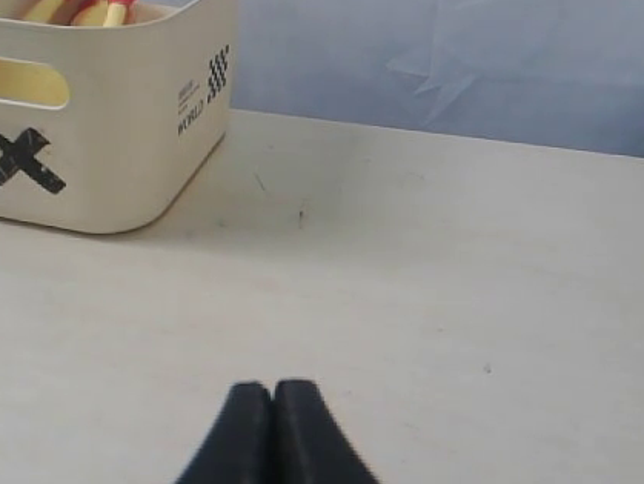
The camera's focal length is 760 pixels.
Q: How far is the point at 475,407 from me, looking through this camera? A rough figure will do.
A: 38 cm.
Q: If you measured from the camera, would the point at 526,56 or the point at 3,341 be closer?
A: The point at 3,341.
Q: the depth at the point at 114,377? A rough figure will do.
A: 38 cm.
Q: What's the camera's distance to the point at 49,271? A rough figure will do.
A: 45 cm.
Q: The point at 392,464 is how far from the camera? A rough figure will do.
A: 35 cm.
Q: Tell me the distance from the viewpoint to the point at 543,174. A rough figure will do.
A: 61 cm.
